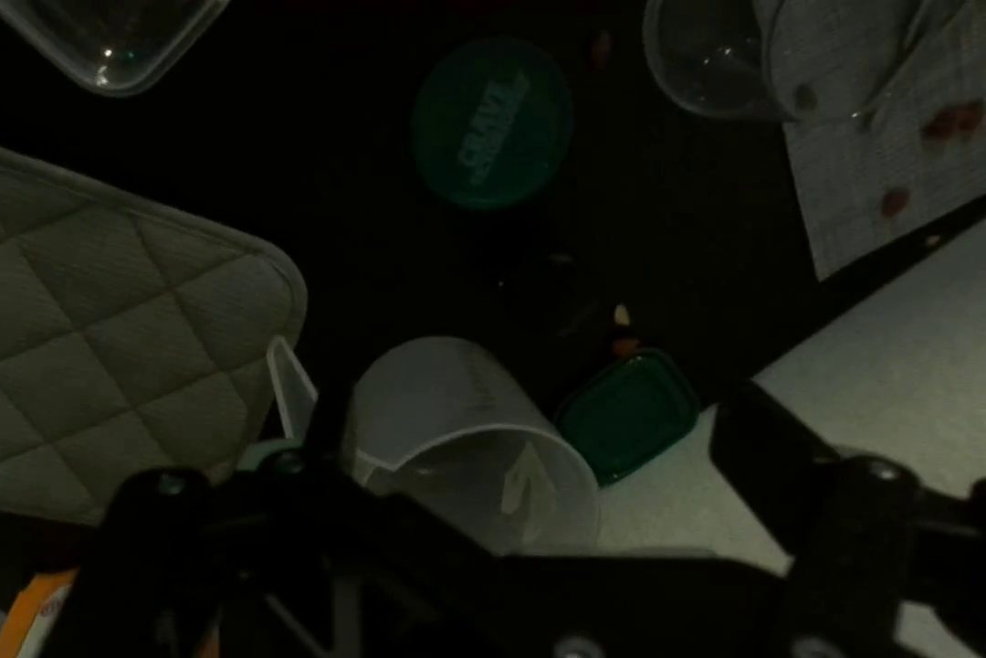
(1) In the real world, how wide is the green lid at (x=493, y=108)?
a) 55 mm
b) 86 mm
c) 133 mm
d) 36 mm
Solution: b
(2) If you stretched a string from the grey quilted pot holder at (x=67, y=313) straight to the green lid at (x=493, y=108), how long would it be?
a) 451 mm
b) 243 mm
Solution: b
